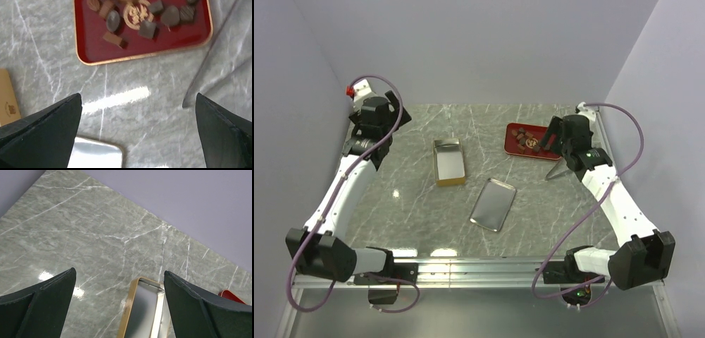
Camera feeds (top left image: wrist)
**distance left right from fingers to the tray at (185, 35)? I need it in cm.**
7.3 centimetres to the right, more or less.

**How far to go forward till I'm level with the tray at (185, 35)? I need it in cm.**
Roughly 20.0 centimetres.

